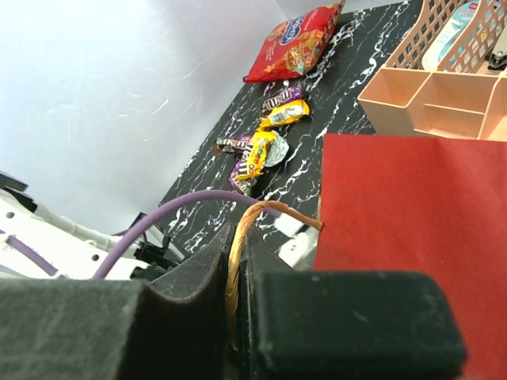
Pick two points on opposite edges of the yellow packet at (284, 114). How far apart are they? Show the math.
True size ≈ 10.7 cm
Edges: (261, 124), (307, 106)
Size in pixels = √((307 - 261)² + (124 - 106)²) = 49 px
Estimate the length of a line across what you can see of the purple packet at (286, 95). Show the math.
True size ≈ 10.2 cm
Edges: (262, 109), (302, 87)
Size in pixels = √((302 - 262)² + (109 - 87)²) = 46 px
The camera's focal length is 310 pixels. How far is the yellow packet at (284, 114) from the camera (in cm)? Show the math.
Depth = focal length · true size / size in pixels = 310 · 10.7 / 49 = 67.7 cm
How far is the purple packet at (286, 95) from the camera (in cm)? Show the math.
Depth = focal length · true size / size in pixels = 310 · 10.2 / 46 = 68.7 cm
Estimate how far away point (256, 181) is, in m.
0.62
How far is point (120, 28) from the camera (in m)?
0.71
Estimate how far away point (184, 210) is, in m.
0.76
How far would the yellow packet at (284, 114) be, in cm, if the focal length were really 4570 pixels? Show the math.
Depth = focal length · true size / size in pixels = 4570 · 10.7 / 49 = 997.9 cm
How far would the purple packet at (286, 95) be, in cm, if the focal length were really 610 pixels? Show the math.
Depth = focal length · true size / size in pixels = 610 · 10.2 / 46 = 135.3 cm
